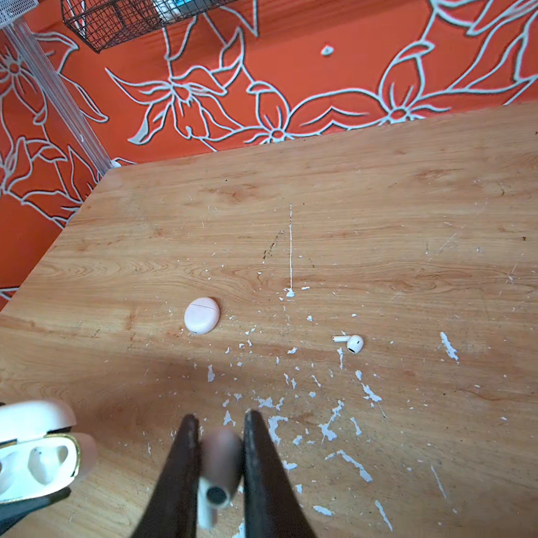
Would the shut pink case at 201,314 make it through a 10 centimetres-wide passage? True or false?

true

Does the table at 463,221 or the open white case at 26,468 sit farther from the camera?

the table

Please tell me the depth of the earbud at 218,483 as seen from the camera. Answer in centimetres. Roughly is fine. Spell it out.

seven centimetres

